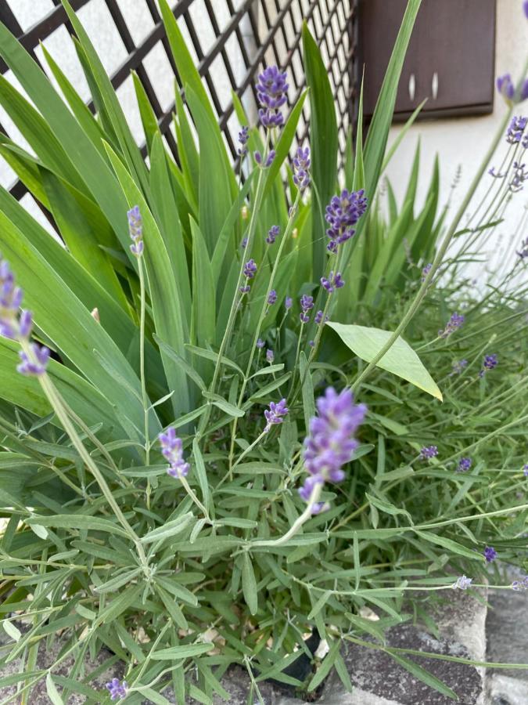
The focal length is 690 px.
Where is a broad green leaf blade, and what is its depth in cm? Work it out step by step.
Location: (159, 287)
Opposite edges: (110, 146), (188, 410)
Span in pixels = √((188 − 110)² + (410 − 146)²) = 275 px
True span ≈ 26.4 cm
Depth = focal length × true span ÷ span in pixels = 690 × 26.4 ÷ 275 = 66.2 cm
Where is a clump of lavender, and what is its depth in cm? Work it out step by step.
Location: (331, 439)
Opposite edges: (307, 500), (347, 389)
Span in pixels = √((347 − 307)² + (500 − 389)²) = 118 px
True span ≈ 4.4 cm
Depth = focal length × true span ÷ span in pixels = 690 × 4.4 ÷ 118 = 25.7 cm
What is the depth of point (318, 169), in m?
0.83
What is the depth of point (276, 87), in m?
0.44
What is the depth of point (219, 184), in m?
0.83
